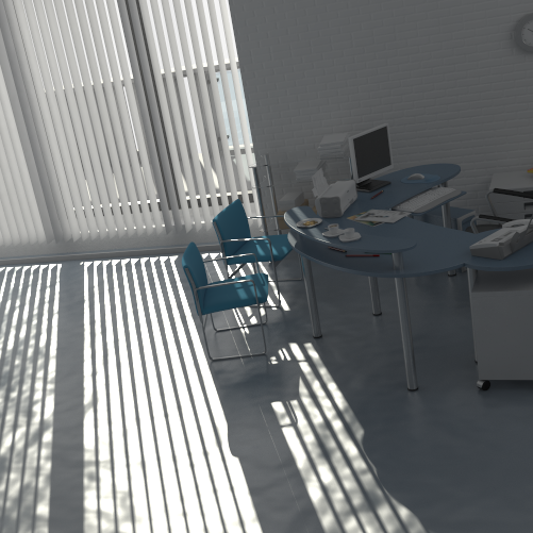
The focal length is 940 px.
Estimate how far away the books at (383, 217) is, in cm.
610.1
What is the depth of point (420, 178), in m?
6.681
